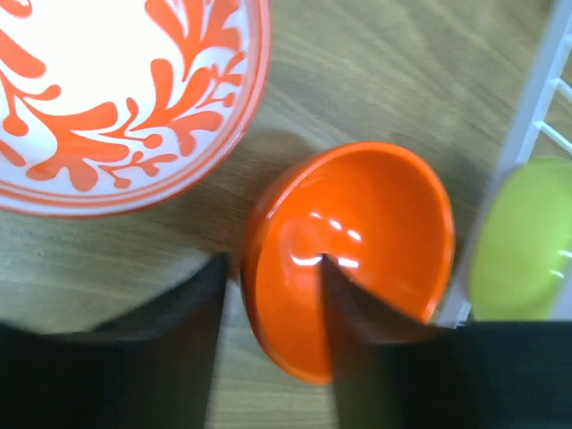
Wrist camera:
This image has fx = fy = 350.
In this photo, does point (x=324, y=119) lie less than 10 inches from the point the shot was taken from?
Yes.
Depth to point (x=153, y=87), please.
It's roughly 5.6 inches from the lens.
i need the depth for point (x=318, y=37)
Maybe 7.3 inches.
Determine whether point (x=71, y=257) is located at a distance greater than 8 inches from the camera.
No.
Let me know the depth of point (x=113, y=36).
Maybe 5.2 inches.
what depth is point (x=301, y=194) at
Around 6.7 inches.
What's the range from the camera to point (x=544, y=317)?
It's 6.4 inches away.
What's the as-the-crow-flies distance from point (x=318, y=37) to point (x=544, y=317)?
Approximately 7.0 inches.
